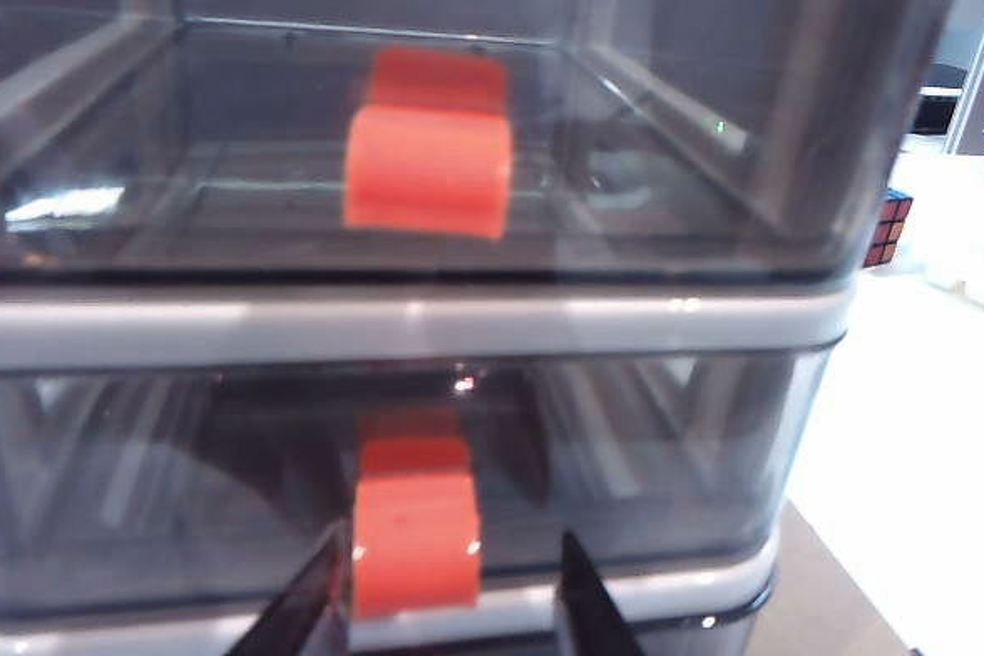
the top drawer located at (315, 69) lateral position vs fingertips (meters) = 0.015 to the left
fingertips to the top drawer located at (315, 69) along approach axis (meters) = 0.020
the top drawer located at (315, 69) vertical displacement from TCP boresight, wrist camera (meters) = 0.056 up
